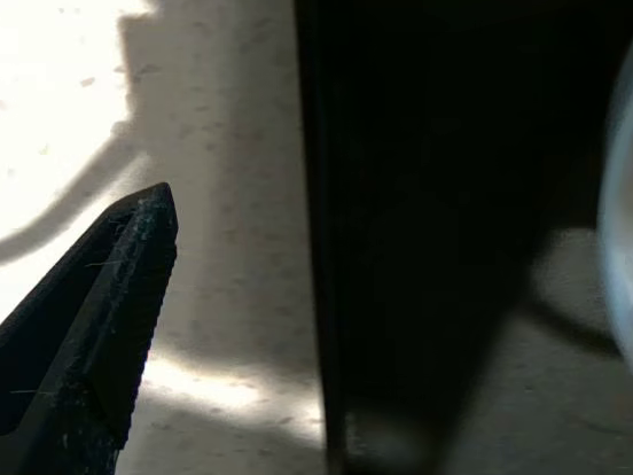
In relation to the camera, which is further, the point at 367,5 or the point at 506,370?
the point at 506,370

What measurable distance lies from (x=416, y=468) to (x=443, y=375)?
0.108 ft

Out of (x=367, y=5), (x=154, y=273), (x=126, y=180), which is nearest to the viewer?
(x=154, y=273)

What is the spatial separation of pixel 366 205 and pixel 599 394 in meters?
0.082

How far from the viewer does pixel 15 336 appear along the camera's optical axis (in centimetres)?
9.0

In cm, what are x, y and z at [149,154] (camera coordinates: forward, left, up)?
(17.8, 3.8, 1.9)

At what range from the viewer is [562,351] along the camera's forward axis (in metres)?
0.186

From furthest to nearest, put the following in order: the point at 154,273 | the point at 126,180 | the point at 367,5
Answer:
the point at 126,180, the point at 367,5, the point at 154,273

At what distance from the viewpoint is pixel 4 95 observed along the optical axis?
175 mm

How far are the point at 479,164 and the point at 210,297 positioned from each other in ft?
0.252

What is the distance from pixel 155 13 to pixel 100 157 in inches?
1.47

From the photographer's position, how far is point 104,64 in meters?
0.170

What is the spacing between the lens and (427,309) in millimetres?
185

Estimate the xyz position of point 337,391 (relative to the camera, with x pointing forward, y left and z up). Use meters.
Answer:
(0.193, -0.006, -0.040)

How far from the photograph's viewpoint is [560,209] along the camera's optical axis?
169 millimetres

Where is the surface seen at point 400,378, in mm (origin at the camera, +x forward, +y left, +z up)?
(195, -22, -37)

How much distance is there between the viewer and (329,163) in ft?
0.553

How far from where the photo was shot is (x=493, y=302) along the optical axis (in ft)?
0.596

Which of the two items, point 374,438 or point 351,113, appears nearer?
point 351,113

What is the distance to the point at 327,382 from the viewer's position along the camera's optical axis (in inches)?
7.52

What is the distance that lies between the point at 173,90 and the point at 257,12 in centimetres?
2.6

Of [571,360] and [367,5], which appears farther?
[571,360]

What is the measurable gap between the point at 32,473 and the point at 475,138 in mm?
118
